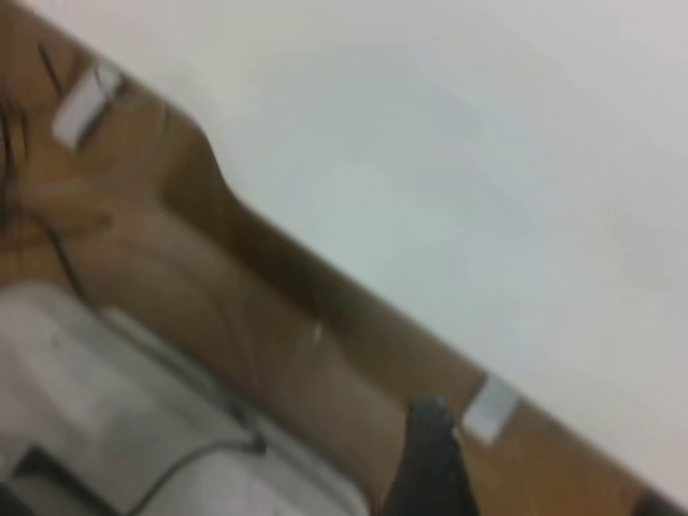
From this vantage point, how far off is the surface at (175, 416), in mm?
About 679 mm.
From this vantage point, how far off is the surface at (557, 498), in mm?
About 1184 mm.
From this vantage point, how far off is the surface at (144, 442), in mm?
About 667 mm.
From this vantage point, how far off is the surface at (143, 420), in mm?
About 675 mm.
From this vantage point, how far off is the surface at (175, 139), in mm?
About 1349 mm.
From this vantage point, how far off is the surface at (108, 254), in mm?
About 1311 mm.
